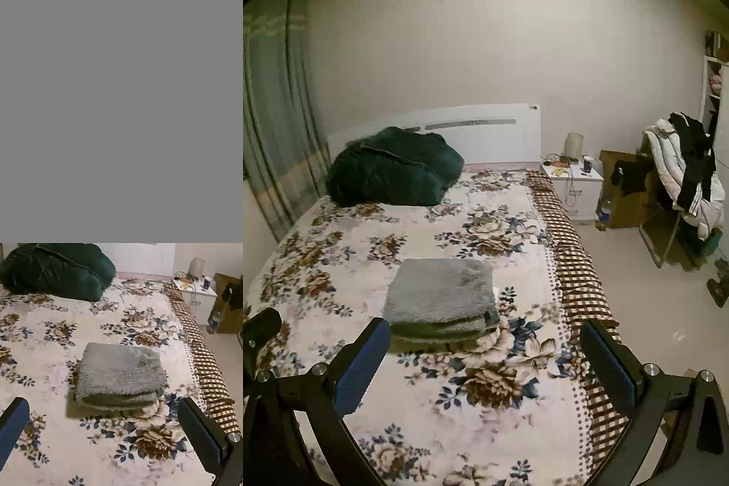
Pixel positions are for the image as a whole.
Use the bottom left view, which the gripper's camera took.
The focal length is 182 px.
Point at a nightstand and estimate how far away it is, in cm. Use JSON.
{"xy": [197, 292], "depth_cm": 147.9}
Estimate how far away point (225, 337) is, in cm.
169.4
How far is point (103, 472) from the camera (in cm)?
48.6
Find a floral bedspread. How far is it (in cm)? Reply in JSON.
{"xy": [29, 357], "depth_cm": 82.5}
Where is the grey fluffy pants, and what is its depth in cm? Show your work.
Location: (121, 374)
Edge pixels: (77, 375), (166, 384)
Apparent size = √((166 - 77)² + (384 - 375)²) = 89 px
Real size ≈ 29.1 cm
Depth = focal length × real size / apparent size = 182 × 29.1 / 89 = 59.5 cm
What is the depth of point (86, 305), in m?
1.171
